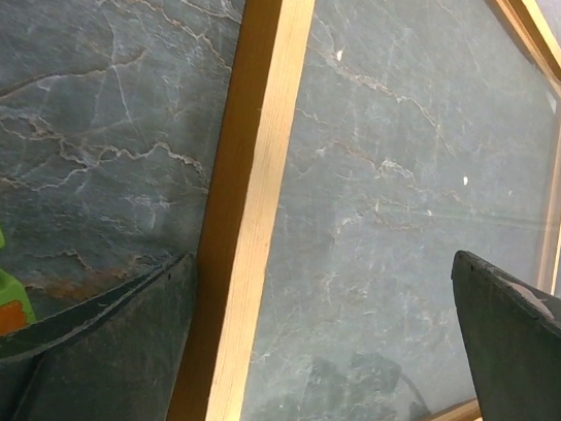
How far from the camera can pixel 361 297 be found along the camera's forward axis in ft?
0.756

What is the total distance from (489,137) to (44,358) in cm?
33.4

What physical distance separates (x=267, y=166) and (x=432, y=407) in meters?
0.243

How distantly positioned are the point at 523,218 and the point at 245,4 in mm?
357

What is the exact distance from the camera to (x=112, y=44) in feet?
0.436

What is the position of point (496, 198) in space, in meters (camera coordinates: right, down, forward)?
(0.179, -0.010, 0.352)

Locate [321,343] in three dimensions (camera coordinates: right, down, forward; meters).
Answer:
(0.020, 0.063, 0.211)

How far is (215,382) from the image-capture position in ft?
0.479

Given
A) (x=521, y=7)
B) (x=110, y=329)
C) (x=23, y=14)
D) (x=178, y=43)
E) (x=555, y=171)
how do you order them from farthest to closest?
(x=555, y=171), (x=521, y=7), (x=178, y=43), (x=23, y=14), (x=110, y=329)

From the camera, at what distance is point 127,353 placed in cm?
10.2

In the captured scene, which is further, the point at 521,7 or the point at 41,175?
the point at 521,7

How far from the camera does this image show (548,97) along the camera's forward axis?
424 mm

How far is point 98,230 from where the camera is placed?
136mm

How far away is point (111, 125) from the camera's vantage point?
5.33 inches

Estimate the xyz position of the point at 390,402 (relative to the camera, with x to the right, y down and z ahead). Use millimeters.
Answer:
(66, 116, 263)

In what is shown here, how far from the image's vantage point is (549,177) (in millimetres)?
457

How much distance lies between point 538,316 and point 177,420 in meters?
0.118

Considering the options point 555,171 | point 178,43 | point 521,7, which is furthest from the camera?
point 555,171

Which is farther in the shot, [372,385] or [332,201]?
[372,385]

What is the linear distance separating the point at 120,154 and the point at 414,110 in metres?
0.171

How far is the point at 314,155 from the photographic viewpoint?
195 millimetres

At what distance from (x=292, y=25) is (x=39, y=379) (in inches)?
5.05

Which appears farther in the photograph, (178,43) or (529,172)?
(529,172)
